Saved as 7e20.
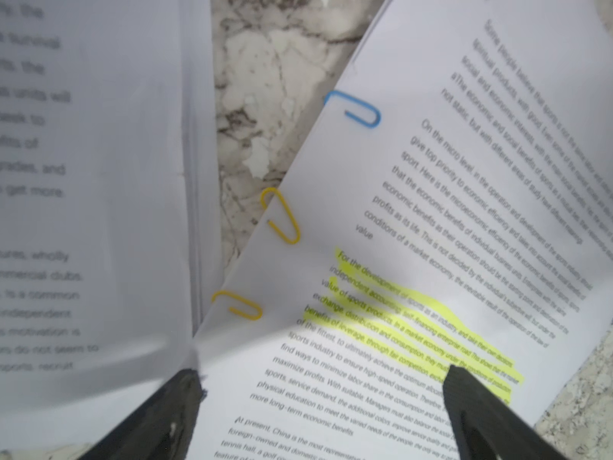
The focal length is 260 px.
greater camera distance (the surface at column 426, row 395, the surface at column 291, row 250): The surface at column 426, row 395.
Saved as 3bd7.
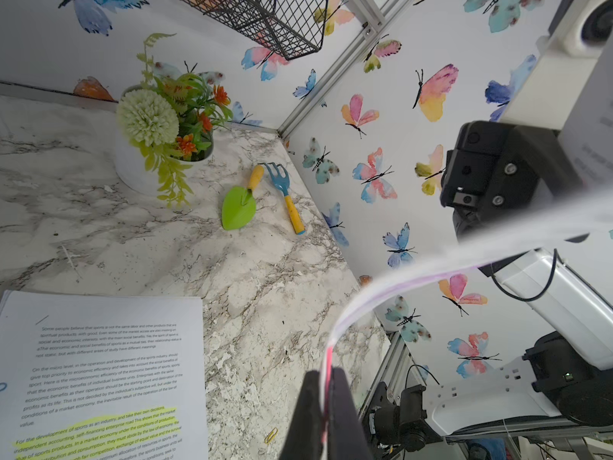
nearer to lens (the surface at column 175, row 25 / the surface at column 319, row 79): The surface at column 175, row 25.
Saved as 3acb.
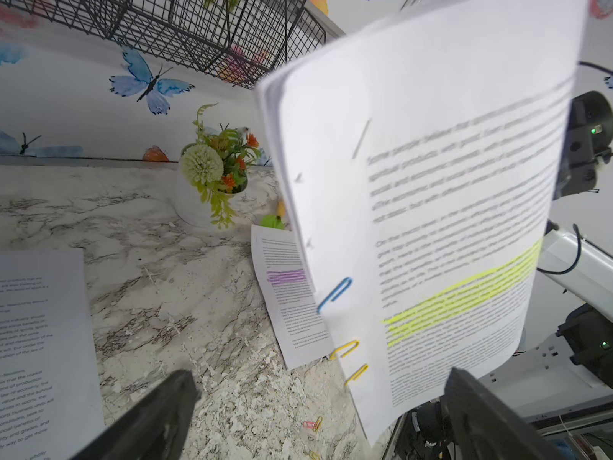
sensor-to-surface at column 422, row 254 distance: 5.0 in.
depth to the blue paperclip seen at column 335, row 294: 4.8 in.
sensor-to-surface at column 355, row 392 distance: 6.7 in.
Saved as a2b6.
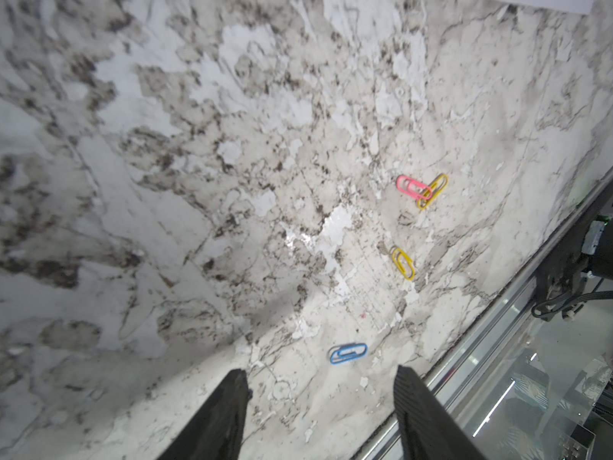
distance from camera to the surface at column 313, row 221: 4.6 in.
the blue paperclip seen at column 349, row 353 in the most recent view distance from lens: 5.8 in.
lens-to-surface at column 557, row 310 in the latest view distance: 9.7 in.
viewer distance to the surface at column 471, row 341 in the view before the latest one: 7.3 in.
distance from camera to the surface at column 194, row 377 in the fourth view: 4.2 in.
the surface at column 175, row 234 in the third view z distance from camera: 19.8 in.
